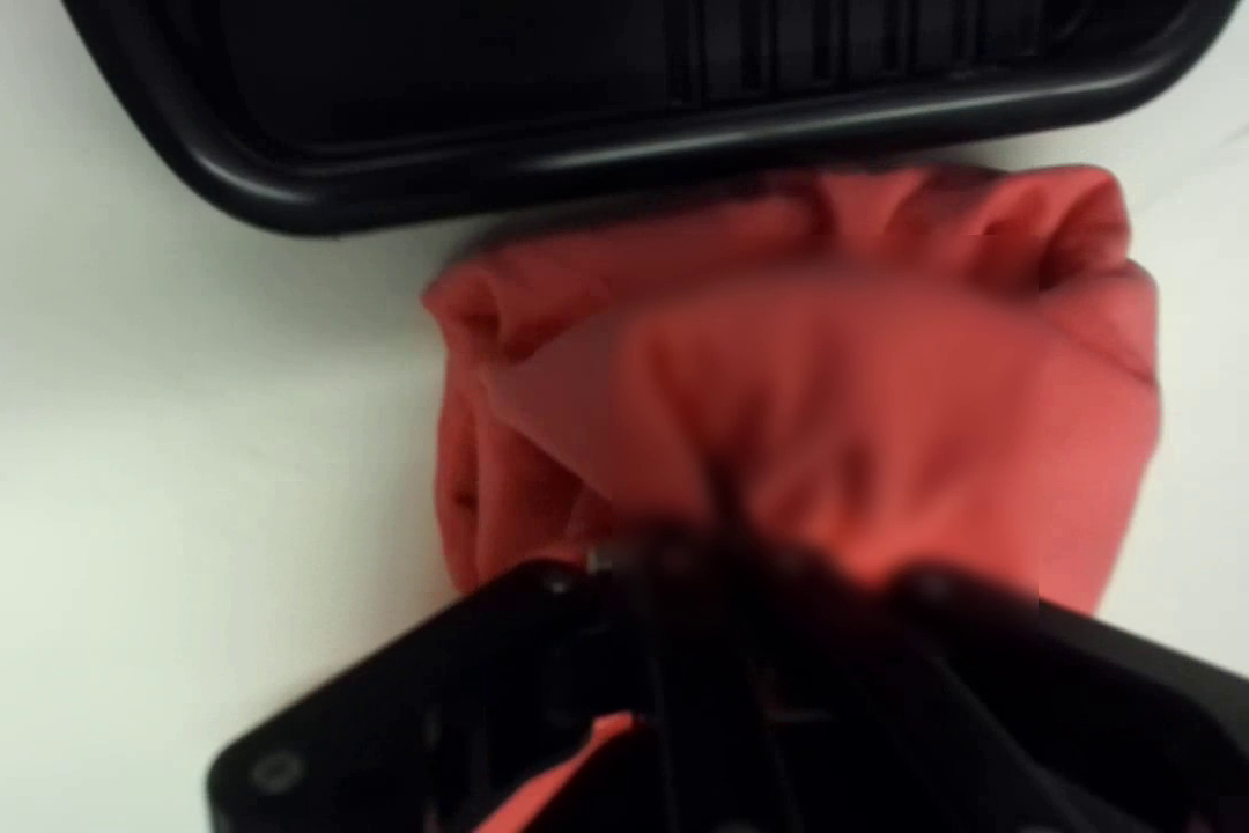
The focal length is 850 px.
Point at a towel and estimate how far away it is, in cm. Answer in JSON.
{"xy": [945, 405], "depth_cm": 14.5}
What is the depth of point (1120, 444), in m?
0.16
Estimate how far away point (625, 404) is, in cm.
14.3
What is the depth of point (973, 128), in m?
0.19
